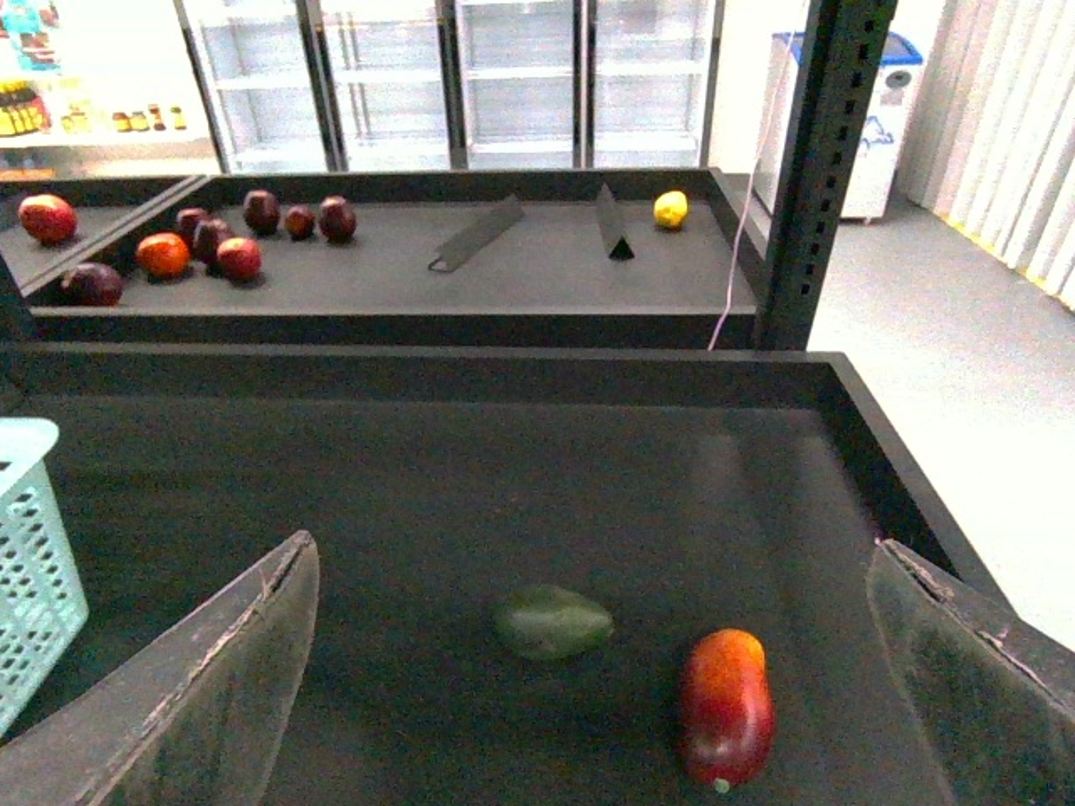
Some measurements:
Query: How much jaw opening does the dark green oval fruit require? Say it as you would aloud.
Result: Six centimetres.
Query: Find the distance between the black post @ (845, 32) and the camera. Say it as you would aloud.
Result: Sixty-four centimetres.
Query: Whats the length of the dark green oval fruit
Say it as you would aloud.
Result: Nine centimetres.
